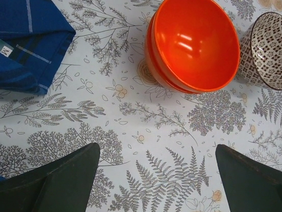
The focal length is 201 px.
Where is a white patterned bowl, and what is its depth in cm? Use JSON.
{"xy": [270, 51], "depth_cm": 34.5}
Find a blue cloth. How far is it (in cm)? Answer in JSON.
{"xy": [25, 46], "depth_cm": 21.1}
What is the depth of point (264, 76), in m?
0.344
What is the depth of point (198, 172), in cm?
30.7
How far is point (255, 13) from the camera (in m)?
0.365
